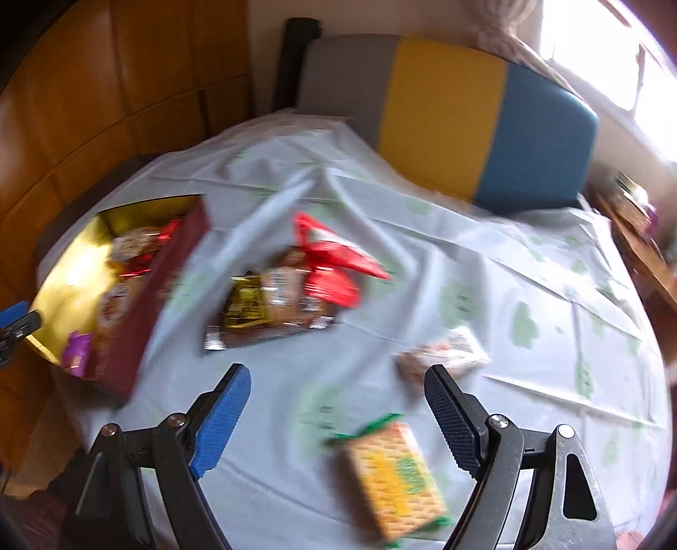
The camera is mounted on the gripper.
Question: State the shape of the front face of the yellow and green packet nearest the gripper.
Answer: Roughly rectangular

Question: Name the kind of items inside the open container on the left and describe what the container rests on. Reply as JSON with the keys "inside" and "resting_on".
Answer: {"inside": "wrapped snacks", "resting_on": "pale cloth"}

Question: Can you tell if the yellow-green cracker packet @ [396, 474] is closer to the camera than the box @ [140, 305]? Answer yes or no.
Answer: yes

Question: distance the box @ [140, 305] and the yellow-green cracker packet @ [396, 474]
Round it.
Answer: 0.27 metres

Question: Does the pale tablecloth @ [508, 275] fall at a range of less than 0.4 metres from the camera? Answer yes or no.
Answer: yes

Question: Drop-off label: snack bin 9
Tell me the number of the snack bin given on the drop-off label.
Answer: The label gives snack bin 9.

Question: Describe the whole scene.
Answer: Several wrapped snacks lie on a pale cloth with green prints, with an open container holding more wrapped items at the left. A cushioned back with grey, yellow and blue sections stands behind, near a bright window. Two black gripper fingers with blue pads reach in from the bottom.

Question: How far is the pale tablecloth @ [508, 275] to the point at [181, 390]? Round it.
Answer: 0.40 metres

